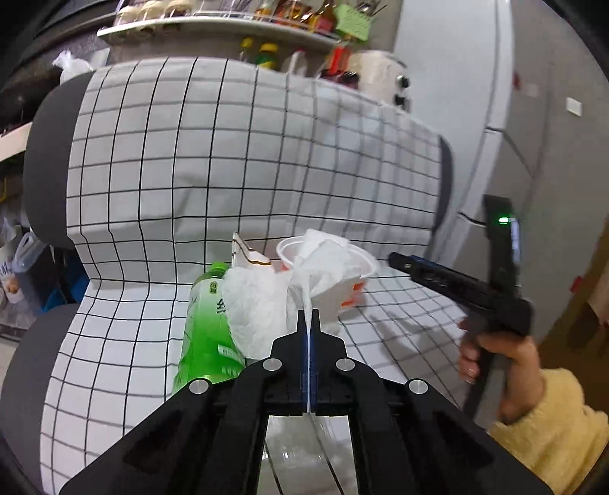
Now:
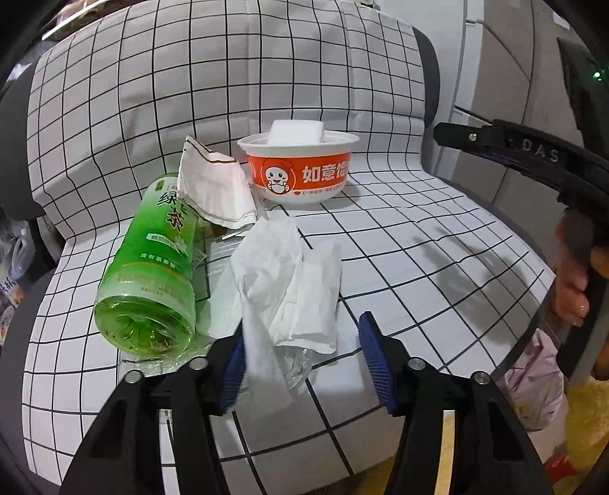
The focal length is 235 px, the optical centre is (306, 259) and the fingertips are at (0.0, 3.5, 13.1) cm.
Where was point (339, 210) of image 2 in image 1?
[350, 322]
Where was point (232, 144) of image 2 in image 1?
[268, 243]
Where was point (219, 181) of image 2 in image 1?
[258, 286]
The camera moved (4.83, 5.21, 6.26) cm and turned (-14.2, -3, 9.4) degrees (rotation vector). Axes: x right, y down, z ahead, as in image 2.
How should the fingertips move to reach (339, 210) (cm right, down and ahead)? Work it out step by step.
In image 1: (350, 322)
Lens distortion: too large to triangulate
Depth by eye ≈ 26.8 cm
Right of the camera = (x - centre x) * depth / focal length = (339 - 306) * 26.8 / 235 = 3.8 cm
Down from the camera = (y - centre y) * depth / focal length = (210 - 259) * 26.8 / 235 = -5.6 cm
Offset = (right, down, depth) - fingertips = (3.8, -5.6, 26.8) - (0.0, 3.5, 13.1) = (3.8, -9.1, 13.7) cm
Is that point where the fingertips would close? no
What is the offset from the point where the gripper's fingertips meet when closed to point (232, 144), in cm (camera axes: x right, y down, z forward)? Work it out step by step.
In image 1: (268, 243)
Lens distortion: too large to triangulate
Depth by eye ≈ 27.8 cm
Right of the camera ≈ -10.0 cm
Down from the camera ≈ -15.5 cm
Offset = (right, down, depth) - fingertips = (-10.0, -15.5, 27.8) - (0.0, 3.5, 13.1) = (-10.0, -19.0, 14.7) cm
Is that point where the fingertips would close? no
